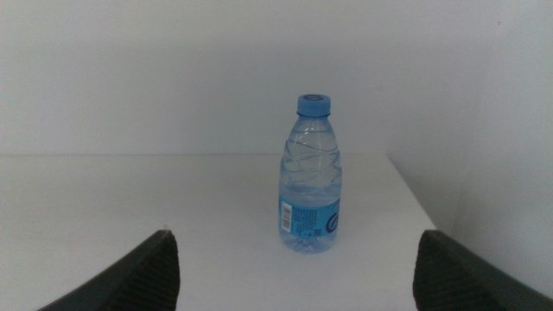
sensor-to-bottle distance (mm) = 394
the bottle left-right relation to gripper = right
